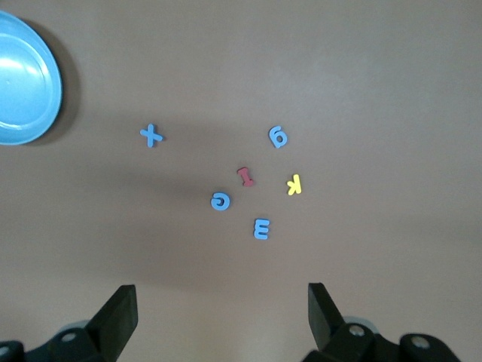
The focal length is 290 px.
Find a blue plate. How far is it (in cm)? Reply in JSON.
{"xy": [31, 83], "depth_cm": 46.4}
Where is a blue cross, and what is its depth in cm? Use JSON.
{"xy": [149, 133], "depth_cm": 47.6}
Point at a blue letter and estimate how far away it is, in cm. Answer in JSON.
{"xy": [261, 224], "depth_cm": 50.8}
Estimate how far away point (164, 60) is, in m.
0.453
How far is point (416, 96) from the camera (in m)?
0.450
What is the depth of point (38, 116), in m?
0.475
